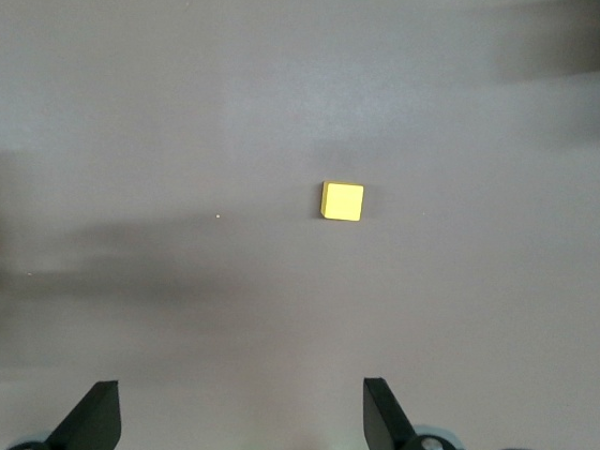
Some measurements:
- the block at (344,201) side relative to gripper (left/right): Right.
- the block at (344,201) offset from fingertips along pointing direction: 424 mm.
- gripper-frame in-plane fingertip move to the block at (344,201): 119 mm right / 59 mm up.
